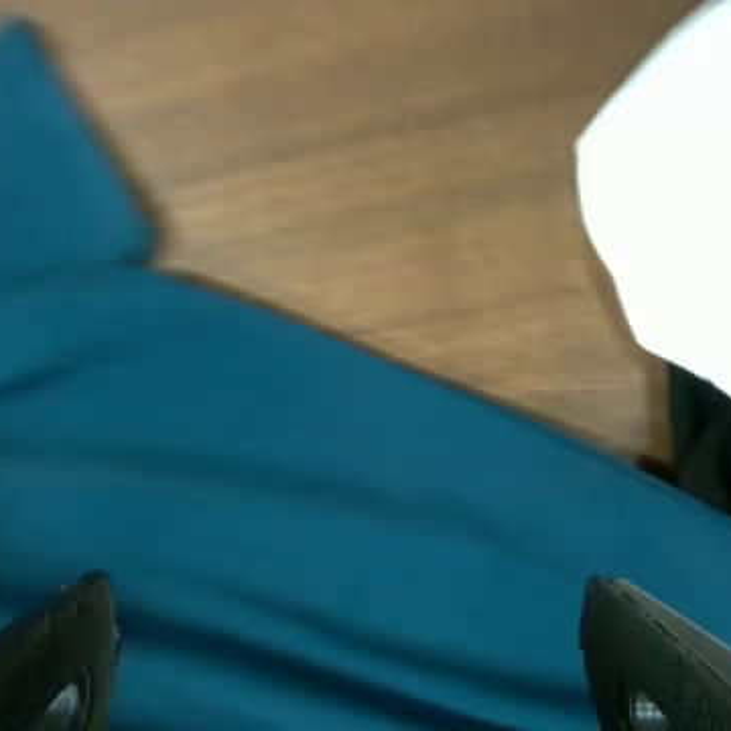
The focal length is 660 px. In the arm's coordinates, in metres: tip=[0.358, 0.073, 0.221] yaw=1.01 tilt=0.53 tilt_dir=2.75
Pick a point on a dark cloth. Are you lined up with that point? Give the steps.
Dark cloth: pixel (19, 415)
Spot straight below the gripper: (413, 478)
Error right in the image ≈ -0.211 m
Error up in the image ≈ 0.030 m
Image right, in the arm's axes = (cos(yaw), sin(yaw)) = (cos(1.01), sin(1.01)) = (0.532, 0.847)
Image up, in the arm's axes = (-sin(yaw), cos(yaw)) = (-0.847, 0.532)
Move = error right × image right + error up × image up = -0.211 × (0.532, 0.847) + 0.030 × (-0.847, 0.532) = (-0.138, -0.163) m
New position = tip + move = (0.358, 0.073) + (-0.138, -0.163) = (0.220, -0.090) m
Distance to move = √((-0.138)² + (-0.163)²) = 0.214 m
Lined up (within 0.02 m)? 0.214 ≥ 0.02, so no
